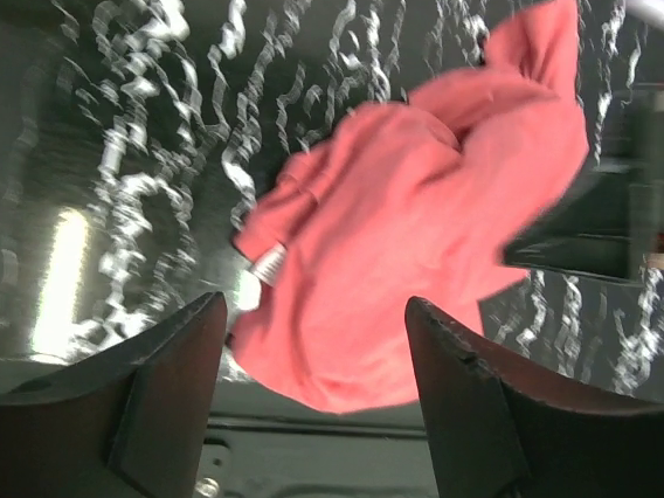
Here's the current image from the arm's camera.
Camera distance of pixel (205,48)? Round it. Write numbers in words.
thirty-eight centimetres
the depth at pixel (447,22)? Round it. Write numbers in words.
forty-six centimetres
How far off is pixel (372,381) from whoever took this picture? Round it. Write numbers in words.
forty-three centimetres
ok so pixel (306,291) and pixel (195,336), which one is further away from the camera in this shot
pixel (306,291)
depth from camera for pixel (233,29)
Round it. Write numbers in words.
thirty-eight centimetres
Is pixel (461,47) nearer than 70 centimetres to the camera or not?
yes
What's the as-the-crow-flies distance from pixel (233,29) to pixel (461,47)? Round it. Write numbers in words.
twenty-three centimetres
